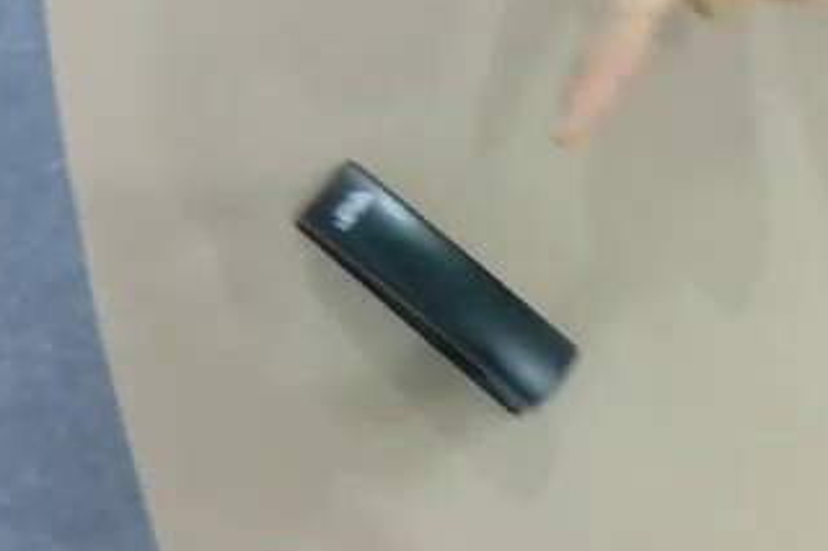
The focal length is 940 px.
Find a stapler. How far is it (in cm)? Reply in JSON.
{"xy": [435, 285], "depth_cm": 32.9}
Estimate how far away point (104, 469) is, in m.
1.17
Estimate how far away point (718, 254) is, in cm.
41.2
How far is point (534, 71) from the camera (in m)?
0.39
